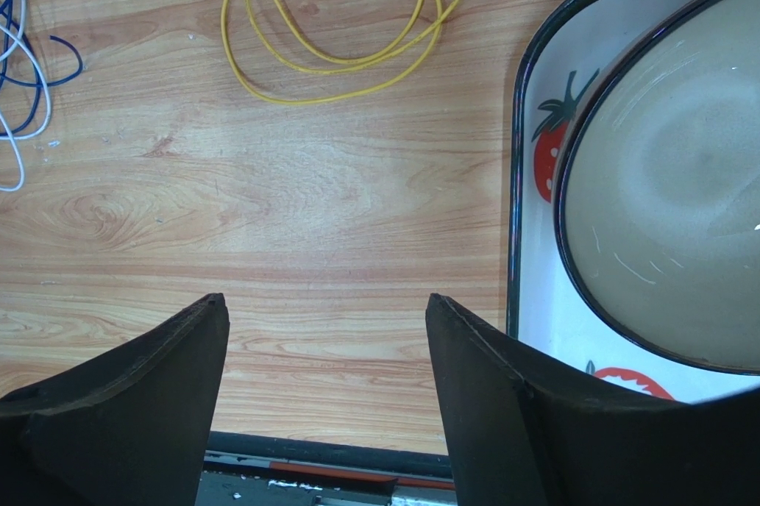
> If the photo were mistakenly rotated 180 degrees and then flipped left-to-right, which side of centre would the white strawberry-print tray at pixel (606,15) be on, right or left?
Right
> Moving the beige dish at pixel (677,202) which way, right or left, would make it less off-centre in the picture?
Left
